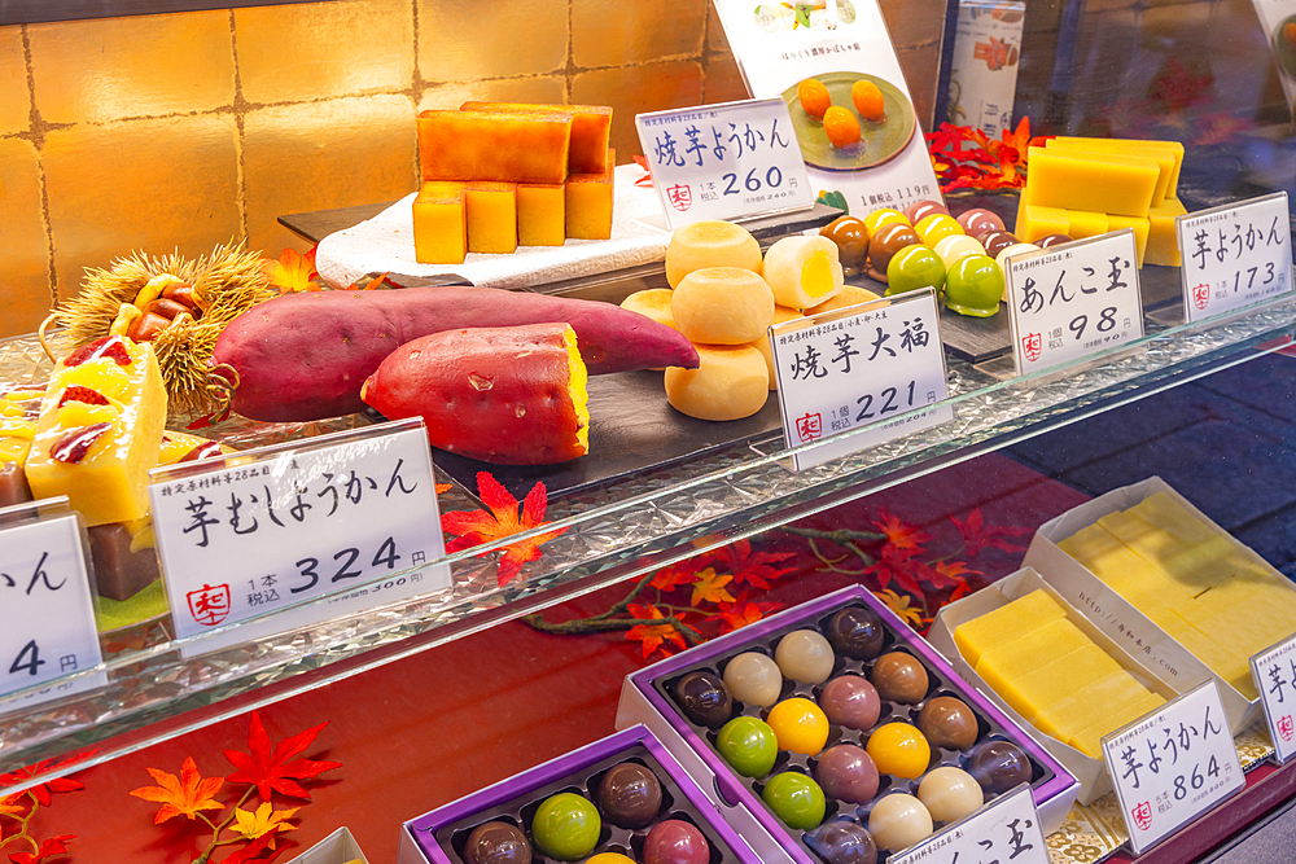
Find the real distance, not the image one, between the paper box with white label near [1047, 669] and the sweet potato near [376, 323]. Reply in plain English.

The paper box with white label near [1047, 669] and the sweet potato near [376, 323] sit about 37.9 cm from each other.

Does the sweet potato near [376, 323] fall at a range of less than 30 cm from the camera? (yes/no)

no

Report the depth value at the white price card near [300, 530]. Reply in plain English.

The camera sees the white price card near [300, 530] at a depth of 48.7 cm.

Which sits further from the lens, point [135, 485] or point [206, 409]? Reply in plain English.

Of point [206, 409] and point [135, 485], the one farther from the camera is point [206, 409].

How far off is the paper box with white label near [1047, 669] from whoever took this picture? Reply in plain English.

The camera's distance to the paper box with white label near [1047, 669] comes out to 74.4 cm.

For the log: distance between the white price card near [300, 530] and point [335, 113]? Reply in plain English.

Taking depth into account, the white price card near [300, 530] and point [335, 113] are 40.9 cm apart.

Estimate depth: point [335, 113]. Reply in plain English.

The distance from the camera to point [335, 113] is 83.1 cm.

